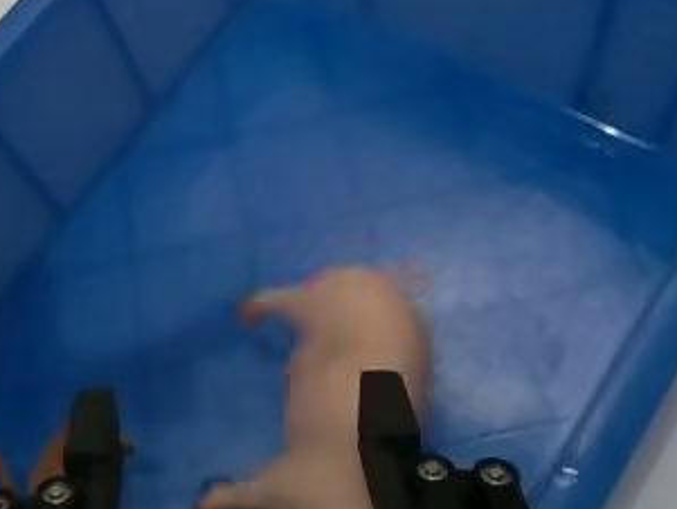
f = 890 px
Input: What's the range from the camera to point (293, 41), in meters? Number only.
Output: 0.283
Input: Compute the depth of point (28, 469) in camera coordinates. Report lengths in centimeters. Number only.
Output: 23.8
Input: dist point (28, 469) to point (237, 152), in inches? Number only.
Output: 4.4
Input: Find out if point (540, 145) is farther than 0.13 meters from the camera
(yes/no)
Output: yes
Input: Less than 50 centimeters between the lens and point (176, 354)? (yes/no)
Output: yes
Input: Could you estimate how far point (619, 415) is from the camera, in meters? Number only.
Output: 0.172
